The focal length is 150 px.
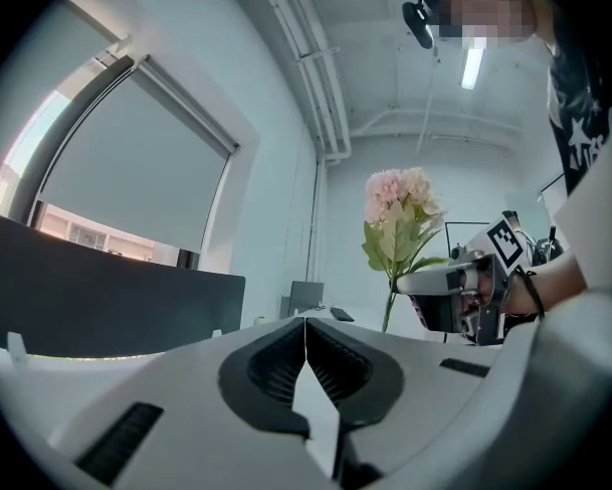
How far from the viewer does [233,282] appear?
0.509m

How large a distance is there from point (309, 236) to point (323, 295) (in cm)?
72.7

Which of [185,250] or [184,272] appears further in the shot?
[185,250]

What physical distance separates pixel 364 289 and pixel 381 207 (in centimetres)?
168.3

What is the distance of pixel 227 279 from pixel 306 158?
1.462m

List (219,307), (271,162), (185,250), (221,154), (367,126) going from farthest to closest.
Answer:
(367,126) > (271,162) > (221,154) > (185,250) > (219,307)

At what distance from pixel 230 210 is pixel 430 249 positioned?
6.932 ft

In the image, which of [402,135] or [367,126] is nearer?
[367,126]

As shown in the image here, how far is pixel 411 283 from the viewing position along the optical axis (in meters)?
0.157

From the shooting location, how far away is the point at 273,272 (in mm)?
939

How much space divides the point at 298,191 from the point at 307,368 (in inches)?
49.33

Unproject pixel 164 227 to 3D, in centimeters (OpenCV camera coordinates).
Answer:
(-56.8, -7.0, 47.5)

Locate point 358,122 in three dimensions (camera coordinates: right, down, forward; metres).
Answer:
(0.802, -1.877, 1.889)

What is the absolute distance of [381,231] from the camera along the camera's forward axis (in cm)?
19.0

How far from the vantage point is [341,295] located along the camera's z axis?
5.606 feet

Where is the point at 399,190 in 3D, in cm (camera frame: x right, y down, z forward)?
(11.9, -6.9, 17.0)

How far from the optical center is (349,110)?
5.914 feet

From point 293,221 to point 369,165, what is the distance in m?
1.656

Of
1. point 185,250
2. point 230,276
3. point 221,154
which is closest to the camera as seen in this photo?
point 230,276

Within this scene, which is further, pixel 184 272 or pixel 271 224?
pixel 271 224

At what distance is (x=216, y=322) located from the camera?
1.393 ft

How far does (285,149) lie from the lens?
104.1 cm

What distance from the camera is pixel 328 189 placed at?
2.078 meters
